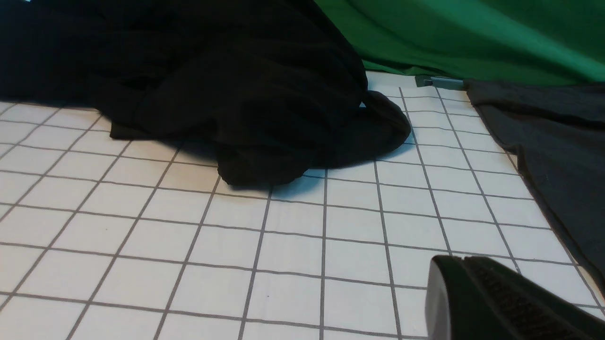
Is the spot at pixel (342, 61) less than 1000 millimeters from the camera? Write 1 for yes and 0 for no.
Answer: 1
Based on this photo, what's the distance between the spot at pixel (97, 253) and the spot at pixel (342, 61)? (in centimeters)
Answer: Just about 29.3 centimeters.
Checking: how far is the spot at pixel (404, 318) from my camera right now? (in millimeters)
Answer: Roughly 271 millimeters from the viewpoint.
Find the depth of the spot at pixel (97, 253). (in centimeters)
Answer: It's about 29.5 centimeters away.
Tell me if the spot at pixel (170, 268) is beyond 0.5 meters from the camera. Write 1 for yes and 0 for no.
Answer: 0
